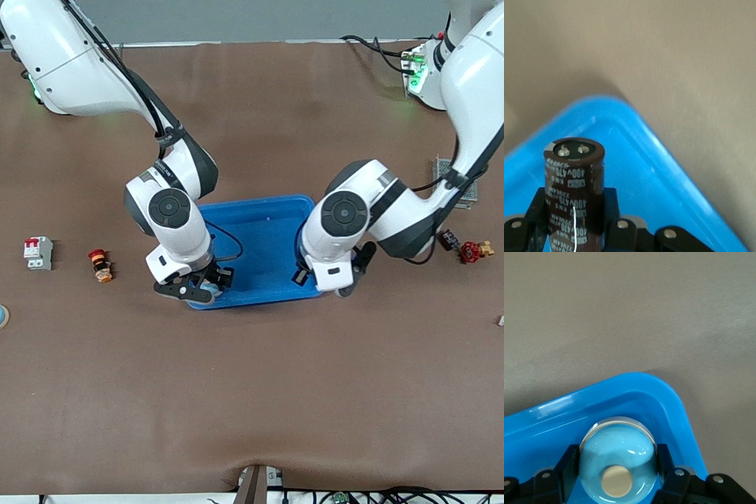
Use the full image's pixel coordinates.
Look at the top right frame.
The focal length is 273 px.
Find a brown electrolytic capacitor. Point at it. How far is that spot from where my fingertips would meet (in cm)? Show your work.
Where the fingertips would meet: pixel (576, 213), depth ≈ 16.4 cm
Brown electrolytic capacitor: pixel (571, 201), depth ≈ 12.8 cm
Ahead = object depth - fingertip depth = 12.8 - 16.4 = -3.6 cm
Right of the fingertips ≈ 0.0 cm
Down from the fingertips ≈ -1.9 cm
Total distance = sqrt(ahead^2 + right^2 + down^2) = sqrt((-3.6)^2 + 0.0^2 + (-1.9)^2) = 4.1 cm
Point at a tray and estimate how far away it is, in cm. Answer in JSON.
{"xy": [660, 178], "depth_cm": 23.5}
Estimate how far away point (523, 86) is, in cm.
23.5
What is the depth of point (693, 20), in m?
0.211
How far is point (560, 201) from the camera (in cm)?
12.9
